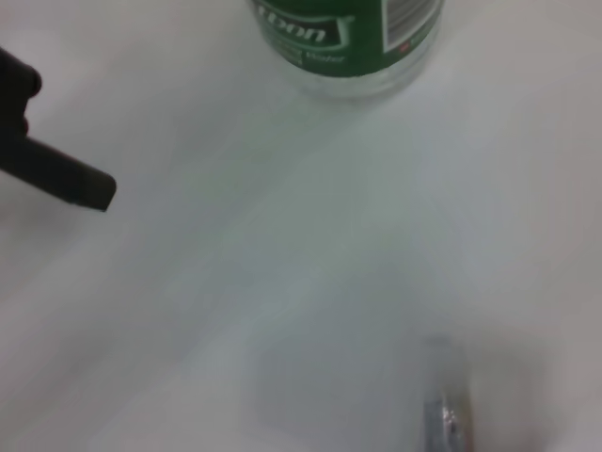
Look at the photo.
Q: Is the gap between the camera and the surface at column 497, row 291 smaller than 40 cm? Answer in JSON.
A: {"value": true}
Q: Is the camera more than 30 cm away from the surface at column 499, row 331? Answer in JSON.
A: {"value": false}
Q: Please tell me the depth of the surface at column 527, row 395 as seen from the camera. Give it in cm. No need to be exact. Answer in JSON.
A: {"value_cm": 18}
